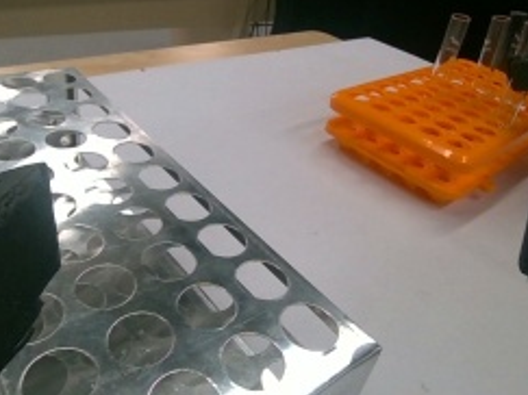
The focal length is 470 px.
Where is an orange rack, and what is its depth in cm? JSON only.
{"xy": [440, 126], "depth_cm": 37.1}
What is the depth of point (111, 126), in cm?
24.1
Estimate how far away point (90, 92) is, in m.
0.270
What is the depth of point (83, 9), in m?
1.596
